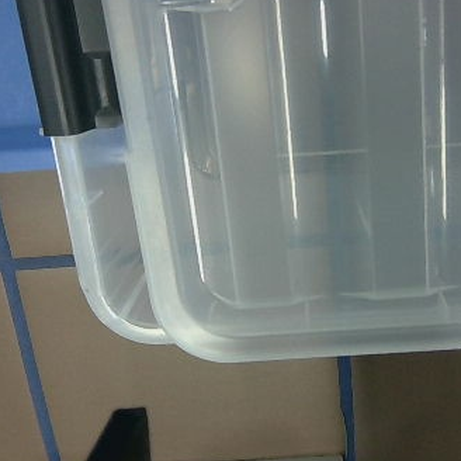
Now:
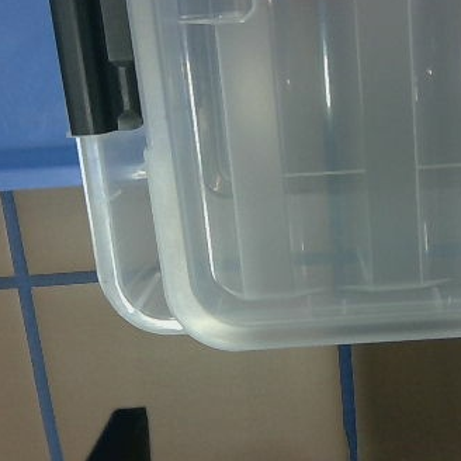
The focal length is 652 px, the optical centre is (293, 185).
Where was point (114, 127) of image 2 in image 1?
[91, 125]
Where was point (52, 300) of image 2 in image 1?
[38, 283]
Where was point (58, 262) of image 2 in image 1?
[42, 245]
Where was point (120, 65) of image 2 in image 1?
[95, 57]
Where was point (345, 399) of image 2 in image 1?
[342, 381]
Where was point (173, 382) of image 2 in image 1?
[166, 365]
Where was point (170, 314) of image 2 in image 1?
[157, 323]
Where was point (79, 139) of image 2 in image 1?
[53, 140]
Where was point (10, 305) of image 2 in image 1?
out of view
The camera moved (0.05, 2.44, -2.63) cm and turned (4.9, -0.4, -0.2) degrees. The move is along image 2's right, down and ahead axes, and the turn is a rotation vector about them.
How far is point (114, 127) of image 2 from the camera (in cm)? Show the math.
In image 1: (91, 125)
Lens distortion: small
With the camera's turn undone = (91, 125) rotated by (-4.9, 0.4, 0.2) degrees = (97, 180)
Disparity in y = 180 - 127 = 53 px
Pixels from centre = 180 - 185 = -5 px
Depth = (focal length * move down - pixels from centre * move ahead) / disparity = (652 * 2.44 - (-5) * (-2.63)) / 53 = (1590.88 - 13.15) / 53 = 1577.73 / 53 = 29.8 cm
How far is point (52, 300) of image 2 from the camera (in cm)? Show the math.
In image 1: (38, 283)
Lens distortion: small
With the camera's turn undone = (38, 283) rotated by (-4.9, 0.4, 0.2) degrees = (39, 340)
Disparity in y = 340 - 300 = 40 px
Pixels from centre = 340 - 185 = 155 px
Depth = (focal length * move down - pixels from centre * move ahead) / disparity = (652 * 2.44 - 155 * (-2.63)) / 40 = (1590.88 - (-407.65)) / 40 = 1998.53 / 40 = 50.0 cm
